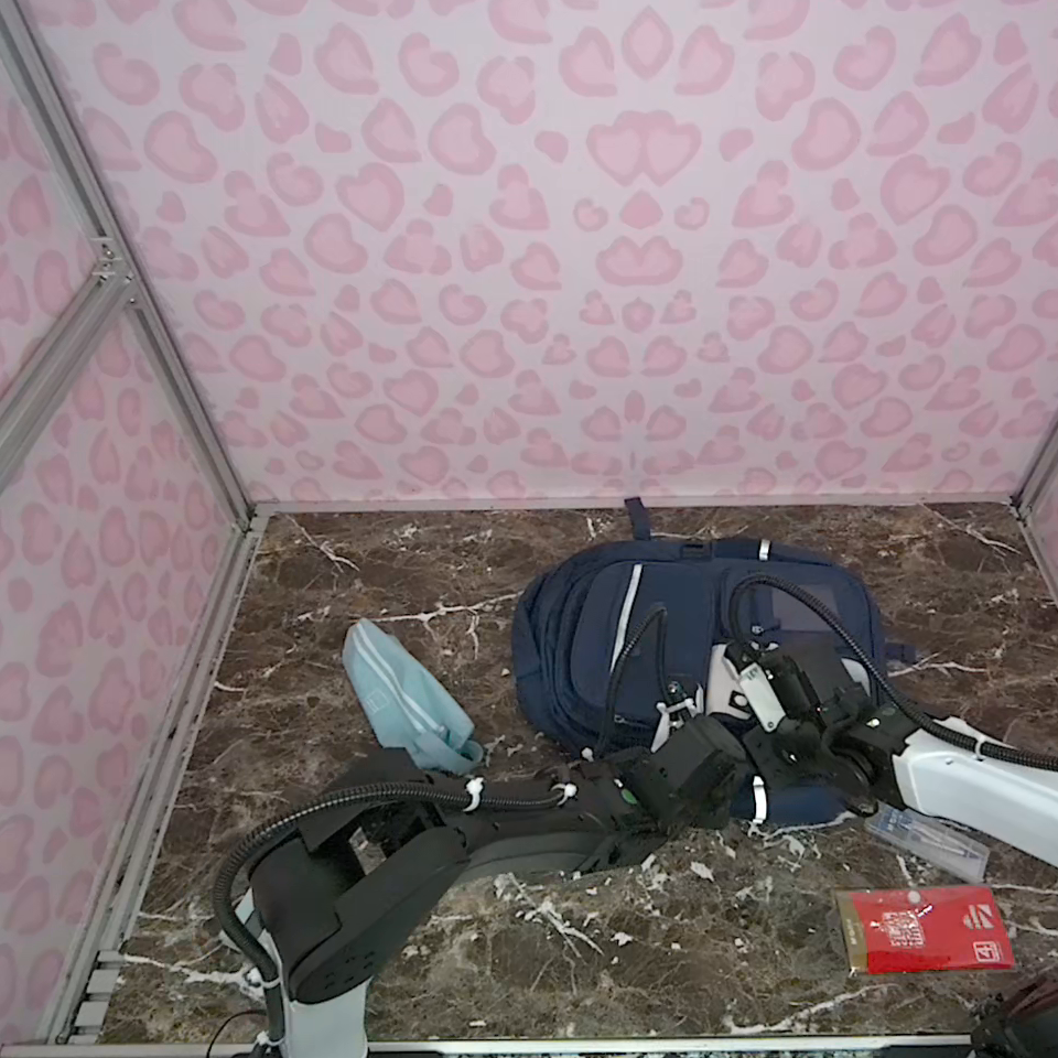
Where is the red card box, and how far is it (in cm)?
(886, 932), 83.5 cm
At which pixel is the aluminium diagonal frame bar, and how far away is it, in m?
(106, 283), 0.913 m
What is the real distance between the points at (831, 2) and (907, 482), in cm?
66.2
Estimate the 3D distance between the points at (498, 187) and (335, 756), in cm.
67.9
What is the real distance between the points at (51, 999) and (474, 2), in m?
1.085
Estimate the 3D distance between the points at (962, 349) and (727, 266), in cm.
33.9
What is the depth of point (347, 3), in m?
0.787
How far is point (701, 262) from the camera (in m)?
0.983
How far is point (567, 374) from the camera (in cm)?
109.5
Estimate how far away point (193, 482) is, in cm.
116.2
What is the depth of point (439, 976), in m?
0.823
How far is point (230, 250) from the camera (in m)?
0.961
